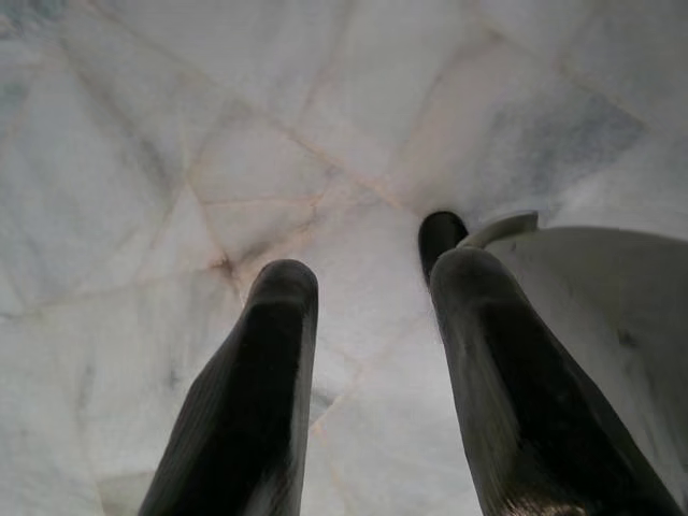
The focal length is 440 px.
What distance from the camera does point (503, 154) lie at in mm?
569

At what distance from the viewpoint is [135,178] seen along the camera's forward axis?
0.657 meters

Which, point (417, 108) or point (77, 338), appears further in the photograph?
point (77, 338)

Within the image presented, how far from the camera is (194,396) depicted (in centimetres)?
7.3

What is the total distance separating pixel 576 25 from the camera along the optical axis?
55.5 centimetres

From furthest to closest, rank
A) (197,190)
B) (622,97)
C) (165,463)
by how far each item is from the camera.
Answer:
(197,190) > (622,97) > (165,463)

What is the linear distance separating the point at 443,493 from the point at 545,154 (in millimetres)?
496

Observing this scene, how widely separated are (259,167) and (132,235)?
8.81 inches

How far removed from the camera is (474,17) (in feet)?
1.868

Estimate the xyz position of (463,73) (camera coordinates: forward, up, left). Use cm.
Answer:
(57.8, 24.3, -15.4)

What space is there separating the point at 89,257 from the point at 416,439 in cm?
56.8

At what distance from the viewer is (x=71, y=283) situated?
69.4 centimetres

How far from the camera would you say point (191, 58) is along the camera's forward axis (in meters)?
0.631

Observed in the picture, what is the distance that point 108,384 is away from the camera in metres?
0.703

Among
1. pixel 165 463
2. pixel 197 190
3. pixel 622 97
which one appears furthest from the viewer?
pixel 197 190

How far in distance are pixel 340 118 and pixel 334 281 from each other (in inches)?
8.88

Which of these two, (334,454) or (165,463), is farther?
(334,454)

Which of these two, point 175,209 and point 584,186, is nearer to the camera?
point 584,186

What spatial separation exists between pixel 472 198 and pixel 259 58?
355 millimetres

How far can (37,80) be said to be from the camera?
66.8 centimetres

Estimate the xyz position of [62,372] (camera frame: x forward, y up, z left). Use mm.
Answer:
(719, -190, 469)

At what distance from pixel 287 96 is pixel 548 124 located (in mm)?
350

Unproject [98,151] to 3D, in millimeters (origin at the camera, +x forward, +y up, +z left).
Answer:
(660, 161, 377)
